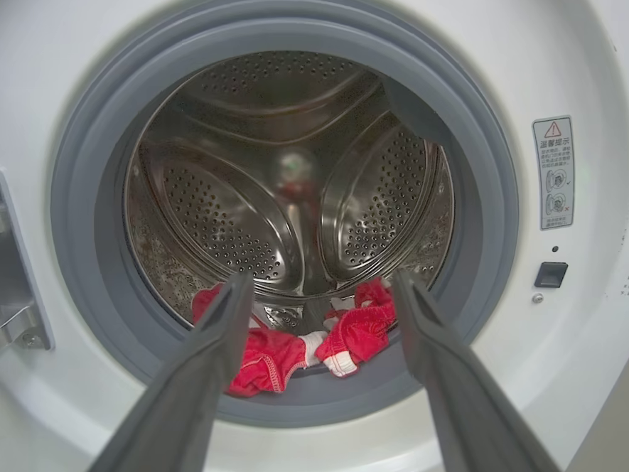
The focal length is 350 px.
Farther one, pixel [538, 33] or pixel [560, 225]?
Pixel [560, 225].

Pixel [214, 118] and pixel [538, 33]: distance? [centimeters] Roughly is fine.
46 centimetres.

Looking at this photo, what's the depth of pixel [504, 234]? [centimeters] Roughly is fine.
26 centimetres.

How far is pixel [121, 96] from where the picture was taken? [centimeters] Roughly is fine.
21 centimetres.

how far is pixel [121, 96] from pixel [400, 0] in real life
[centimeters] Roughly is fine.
17 centimetres.

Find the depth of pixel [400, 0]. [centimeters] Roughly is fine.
20 centimetres.

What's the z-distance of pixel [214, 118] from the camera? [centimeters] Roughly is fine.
56 centimetres.

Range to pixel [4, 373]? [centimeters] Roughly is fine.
27 centimetres.

